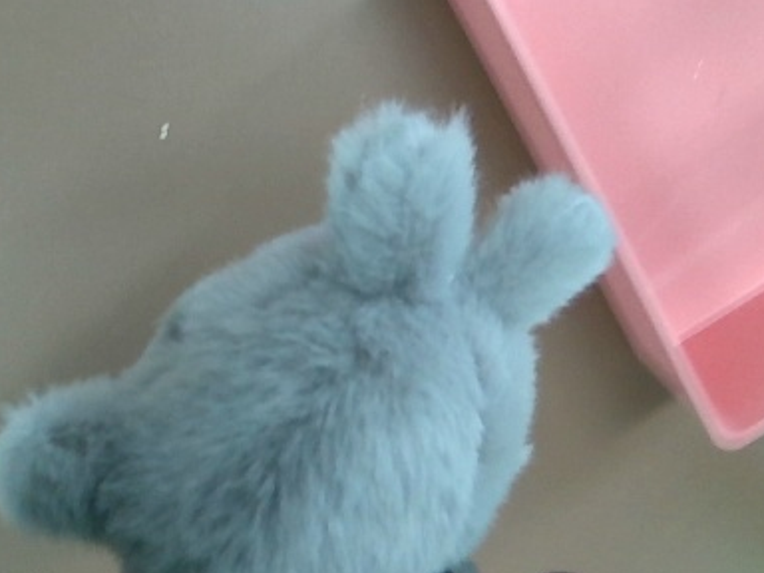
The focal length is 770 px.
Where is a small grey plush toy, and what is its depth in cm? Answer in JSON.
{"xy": [309, 448], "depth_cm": 10.4}
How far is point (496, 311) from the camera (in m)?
0.130
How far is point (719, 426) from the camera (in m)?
0.410
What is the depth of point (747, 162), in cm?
48.3
